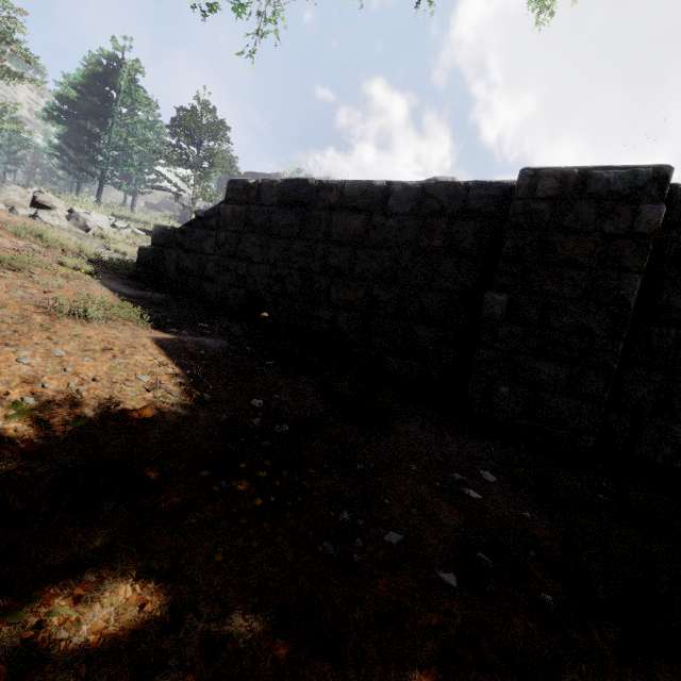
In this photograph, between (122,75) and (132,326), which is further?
(122,75)

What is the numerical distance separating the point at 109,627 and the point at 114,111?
3131cm

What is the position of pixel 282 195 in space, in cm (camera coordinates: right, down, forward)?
(-94, -235, 552)

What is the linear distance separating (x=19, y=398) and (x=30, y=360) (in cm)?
54

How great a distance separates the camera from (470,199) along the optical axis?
4.27m

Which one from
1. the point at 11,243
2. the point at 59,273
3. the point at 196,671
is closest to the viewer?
the point at 196,671

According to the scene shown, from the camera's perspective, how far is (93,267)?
5.44m

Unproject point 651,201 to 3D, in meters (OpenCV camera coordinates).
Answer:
(2.95, -1.32, 3.23)

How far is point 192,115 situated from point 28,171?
77.4 meters

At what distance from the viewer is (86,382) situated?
2.50 metres

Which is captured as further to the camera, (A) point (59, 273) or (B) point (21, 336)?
(A) point (59, 273)

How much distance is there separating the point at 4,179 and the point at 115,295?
51.3 meters

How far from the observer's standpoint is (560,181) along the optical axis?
3557mm

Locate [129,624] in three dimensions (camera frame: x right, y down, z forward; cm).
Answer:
(-77, 104, 124)

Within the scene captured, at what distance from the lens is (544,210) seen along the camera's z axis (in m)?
3.63

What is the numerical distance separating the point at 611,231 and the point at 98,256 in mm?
8212

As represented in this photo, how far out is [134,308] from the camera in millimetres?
4449

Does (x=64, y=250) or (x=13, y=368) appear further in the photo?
(x=64, y=250)

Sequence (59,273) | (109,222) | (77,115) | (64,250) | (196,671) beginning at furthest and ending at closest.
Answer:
(77,115) > (109,222) > (64,250) > (59,273) > (196,671)

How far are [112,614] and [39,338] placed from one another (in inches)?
97.2

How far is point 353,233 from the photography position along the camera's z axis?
5.00 meters

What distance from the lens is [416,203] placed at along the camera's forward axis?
181 inches

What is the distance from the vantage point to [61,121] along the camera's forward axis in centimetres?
2191
